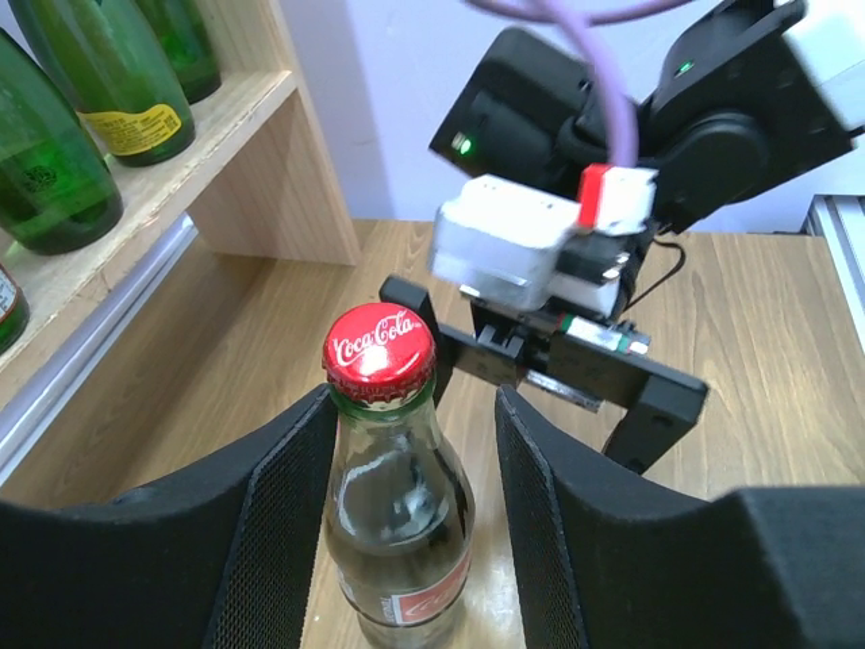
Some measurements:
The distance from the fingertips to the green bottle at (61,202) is 25.2 centimetres.
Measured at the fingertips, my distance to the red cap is 2.4 centimetres.
